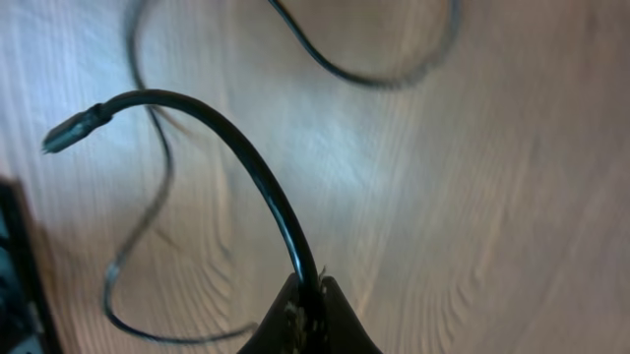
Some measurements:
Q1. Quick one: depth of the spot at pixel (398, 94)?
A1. Approx. 0.273 m.

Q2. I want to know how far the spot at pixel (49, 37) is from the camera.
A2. Approx. 0.245 m.

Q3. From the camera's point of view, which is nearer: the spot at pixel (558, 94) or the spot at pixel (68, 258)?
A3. The spot at pixel (558, 94).

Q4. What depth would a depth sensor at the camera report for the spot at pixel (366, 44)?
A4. Approx. 0.255 m.

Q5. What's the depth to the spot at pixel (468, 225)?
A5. Approx. 0.332 m.

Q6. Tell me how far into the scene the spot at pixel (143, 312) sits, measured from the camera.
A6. Approx. 0.371 m.

